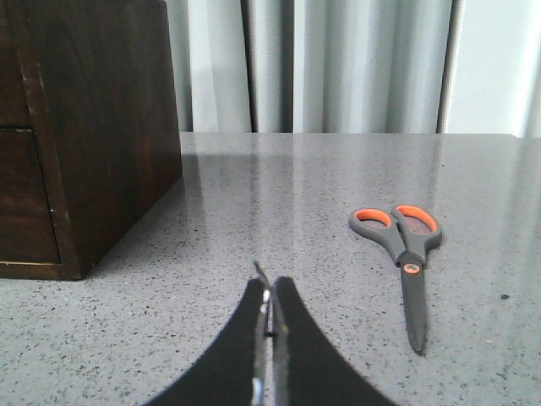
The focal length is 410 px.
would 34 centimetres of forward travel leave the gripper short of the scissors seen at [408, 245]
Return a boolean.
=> False
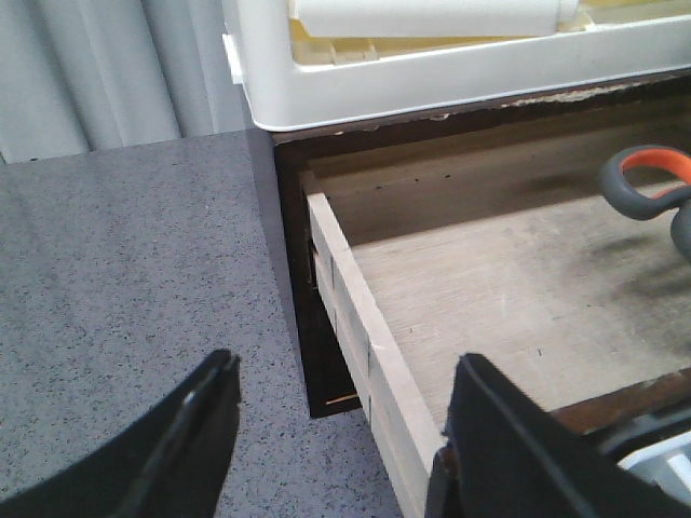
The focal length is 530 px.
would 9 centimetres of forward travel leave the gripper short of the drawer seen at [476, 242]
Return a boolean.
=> True
